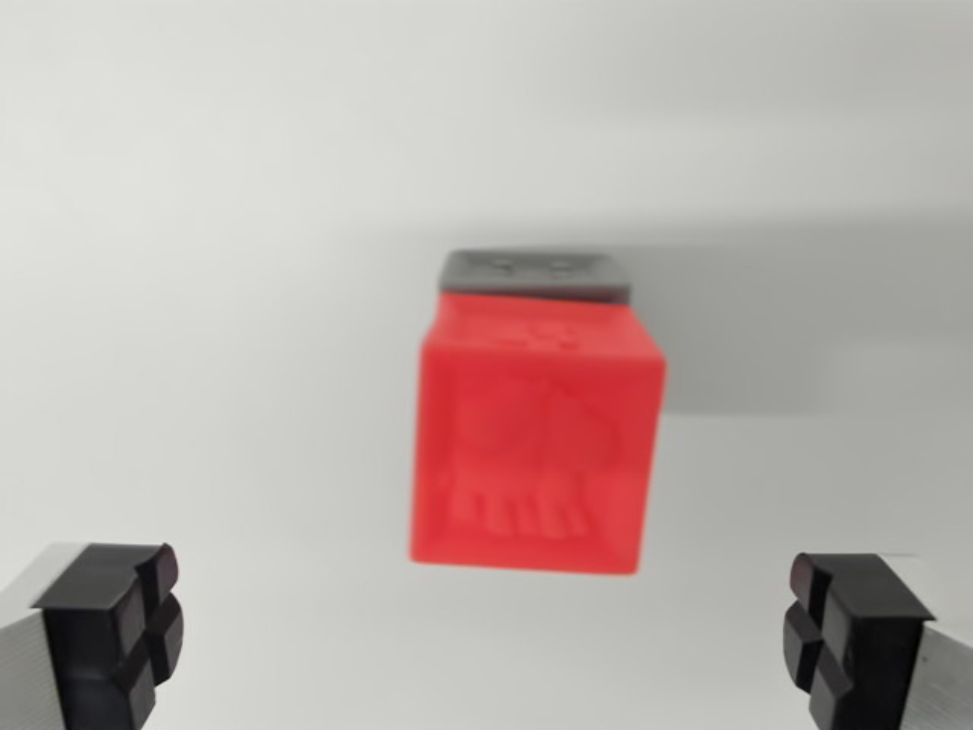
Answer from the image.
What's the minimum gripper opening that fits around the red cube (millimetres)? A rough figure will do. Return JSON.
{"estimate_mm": 53}

